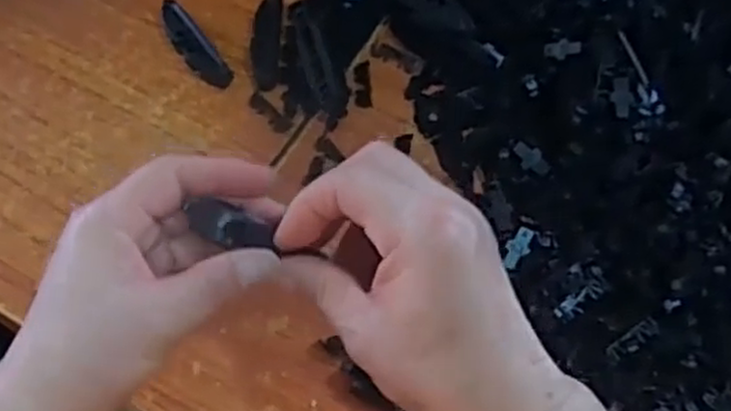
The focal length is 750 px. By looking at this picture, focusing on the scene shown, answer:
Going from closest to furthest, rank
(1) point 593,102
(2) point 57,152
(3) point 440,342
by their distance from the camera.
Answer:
(3) point 440,342, (2) point 57,152, (1) point 593,102

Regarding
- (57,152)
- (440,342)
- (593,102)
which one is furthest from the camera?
(593,102)

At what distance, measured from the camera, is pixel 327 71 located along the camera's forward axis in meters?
0.501

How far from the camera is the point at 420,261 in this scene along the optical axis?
280mm

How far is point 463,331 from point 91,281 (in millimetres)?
145

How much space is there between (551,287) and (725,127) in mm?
137

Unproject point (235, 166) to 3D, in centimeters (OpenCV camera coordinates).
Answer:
(-5.7, -1.7, 32.0)

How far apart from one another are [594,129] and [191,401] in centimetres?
29.7

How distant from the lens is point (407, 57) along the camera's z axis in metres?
0.552

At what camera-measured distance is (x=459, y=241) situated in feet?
0.928

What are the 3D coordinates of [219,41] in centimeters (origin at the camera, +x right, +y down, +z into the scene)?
(-10.4, -11.5, 52.8)

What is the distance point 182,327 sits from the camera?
0.292m

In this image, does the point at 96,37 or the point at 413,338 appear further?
the point at 96,37

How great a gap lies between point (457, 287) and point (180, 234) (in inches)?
5.25

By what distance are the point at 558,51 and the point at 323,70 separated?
158 millimetres

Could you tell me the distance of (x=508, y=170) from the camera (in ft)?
1.645

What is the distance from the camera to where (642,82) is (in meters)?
0.520

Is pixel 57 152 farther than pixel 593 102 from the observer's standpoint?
No

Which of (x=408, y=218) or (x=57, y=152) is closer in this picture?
(x=408, y=218)

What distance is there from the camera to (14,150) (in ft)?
1.496

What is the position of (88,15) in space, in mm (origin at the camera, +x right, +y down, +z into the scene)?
(-199, -137, 524)

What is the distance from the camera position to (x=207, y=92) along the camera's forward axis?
50.8 centimetres

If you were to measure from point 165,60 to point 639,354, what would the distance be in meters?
0.354
